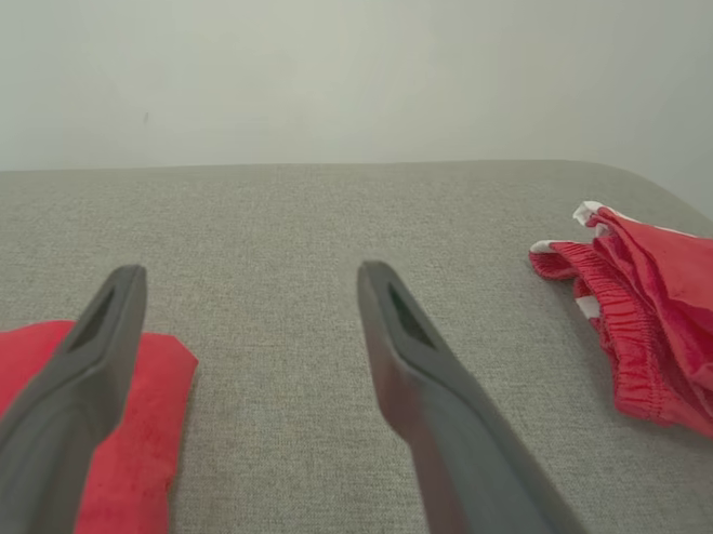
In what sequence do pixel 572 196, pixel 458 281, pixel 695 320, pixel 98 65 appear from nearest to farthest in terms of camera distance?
pixel 695 320 < pixel 458 281 < pixel 572 196 < pixel 98 65

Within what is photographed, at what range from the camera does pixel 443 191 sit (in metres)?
0.432

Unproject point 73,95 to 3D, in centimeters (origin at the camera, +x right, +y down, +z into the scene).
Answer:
(-32.3, -19.8, 56.5)

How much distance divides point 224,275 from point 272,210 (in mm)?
90

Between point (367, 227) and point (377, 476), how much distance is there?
0.619ft

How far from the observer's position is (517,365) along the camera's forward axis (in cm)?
27.0

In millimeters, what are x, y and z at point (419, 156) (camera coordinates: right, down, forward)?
(73, -134, 658)

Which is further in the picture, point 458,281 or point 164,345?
point 458,281

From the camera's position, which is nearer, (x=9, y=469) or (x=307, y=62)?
(x=9, y=469)

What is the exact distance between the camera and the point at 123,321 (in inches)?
3.56

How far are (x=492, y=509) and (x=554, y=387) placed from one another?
212 millimetres

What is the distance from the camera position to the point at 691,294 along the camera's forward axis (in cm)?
24.7

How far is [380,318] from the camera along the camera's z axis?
9.7 centimetres

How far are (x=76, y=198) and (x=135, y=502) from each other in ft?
0.940

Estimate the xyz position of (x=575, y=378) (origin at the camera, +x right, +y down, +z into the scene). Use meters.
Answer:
(0.101, 0.053, 0.268)

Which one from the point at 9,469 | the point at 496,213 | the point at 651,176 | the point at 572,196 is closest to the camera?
the point at 9,469

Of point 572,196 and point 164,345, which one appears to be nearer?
point 164,345

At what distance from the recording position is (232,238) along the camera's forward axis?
13.49 inches

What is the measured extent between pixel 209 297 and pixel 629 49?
56.3 cm

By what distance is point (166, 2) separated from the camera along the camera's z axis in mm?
531

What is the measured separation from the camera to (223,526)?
0.630ft

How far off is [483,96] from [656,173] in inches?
9.72

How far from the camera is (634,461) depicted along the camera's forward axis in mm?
235
